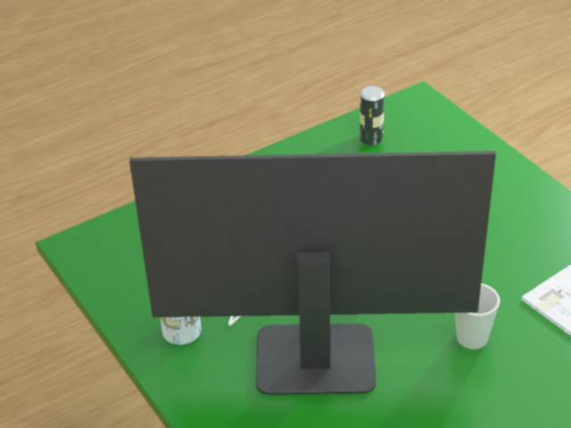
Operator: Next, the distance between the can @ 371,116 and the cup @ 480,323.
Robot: roughly 66 cm
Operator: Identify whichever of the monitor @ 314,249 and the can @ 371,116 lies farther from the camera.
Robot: the can
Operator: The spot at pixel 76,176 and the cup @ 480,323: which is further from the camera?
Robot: the spot at pixel 76,176
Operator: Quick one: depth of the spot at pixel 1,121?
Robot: roughly 406 cm
